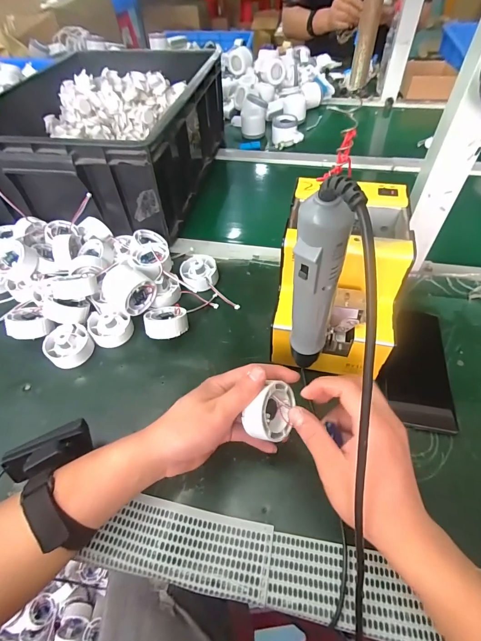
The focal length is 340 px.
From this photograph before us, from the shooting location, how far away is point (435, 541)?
0.775ft

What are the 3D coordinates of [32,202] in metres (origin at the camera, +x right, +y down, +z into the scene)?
(-0.339, -0.192, 0.548)

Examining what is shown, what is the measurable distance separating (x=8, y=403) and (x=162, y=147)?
39.1 centimetres

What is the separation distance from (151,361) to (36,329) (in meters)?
0.157

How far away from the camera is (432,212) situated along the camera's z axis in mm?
413

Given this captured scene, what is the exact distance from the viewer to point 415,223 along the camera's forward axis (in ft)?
1.396

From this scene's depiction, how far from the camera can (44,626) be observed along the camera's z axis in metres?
0.692

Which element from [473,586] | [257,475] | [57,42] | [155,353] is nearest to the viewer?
[473,586]

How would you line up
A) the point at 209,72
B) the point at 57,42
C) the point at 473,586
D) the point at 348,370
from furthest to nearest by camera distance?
the point at 57,42, the point at 209,72, the point at 348,370, the point at 473,586

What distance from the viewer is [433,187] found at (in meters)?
0.393

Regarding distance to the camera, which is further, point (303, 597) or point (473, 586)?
point (303, 597)

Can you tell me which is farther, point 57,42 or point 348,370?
point 57,42

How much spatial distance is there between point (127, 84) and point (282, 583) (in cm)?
88.8

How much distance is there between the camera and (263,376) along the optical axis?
299mm

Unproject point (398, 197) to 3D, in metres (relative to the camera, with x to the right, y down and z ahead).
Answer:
(0.173, -0.134, 0.369)

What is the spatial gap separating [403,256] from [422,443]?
193mm

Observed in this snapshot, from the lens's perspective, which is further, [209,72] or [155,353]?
[209,72]

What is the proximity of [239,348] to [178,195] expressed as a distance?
327 millimetres

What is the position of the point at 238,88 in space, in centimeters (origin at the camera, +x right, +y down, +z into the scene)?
(-0.5, -61.6, 89.6)

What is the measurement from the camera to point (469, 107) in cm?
32.4

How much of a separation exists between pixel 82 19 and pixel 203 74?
1.345 m

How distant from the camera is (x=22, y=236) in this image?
0.534 metres

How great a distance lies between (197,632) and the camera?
0.376m
